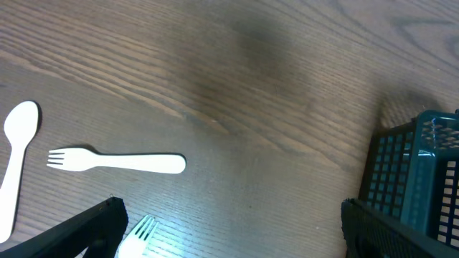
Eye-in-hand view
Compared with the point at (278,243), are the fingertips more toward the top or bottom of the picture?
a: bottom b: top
b
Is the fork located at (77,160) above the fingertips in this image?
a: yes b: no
a
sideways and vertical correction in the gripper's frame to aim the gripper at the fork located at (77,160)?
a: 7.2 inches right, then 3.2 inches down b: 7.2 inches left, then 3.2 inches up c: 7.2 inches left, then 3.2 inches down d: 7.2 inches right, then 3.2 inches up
c
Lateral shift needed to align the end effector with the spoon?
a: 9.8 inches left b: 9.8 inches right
a
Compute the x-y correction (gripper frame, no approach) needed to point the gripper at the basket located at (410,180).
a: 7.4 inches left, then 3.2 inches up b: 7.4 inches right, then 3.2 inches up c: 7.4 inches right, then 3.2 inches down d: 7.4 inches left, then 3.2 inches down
c
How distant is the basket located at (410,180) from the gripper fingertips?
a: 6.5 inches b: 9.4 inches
b
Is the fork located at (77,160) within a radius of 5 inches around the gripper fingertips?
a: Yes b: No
b
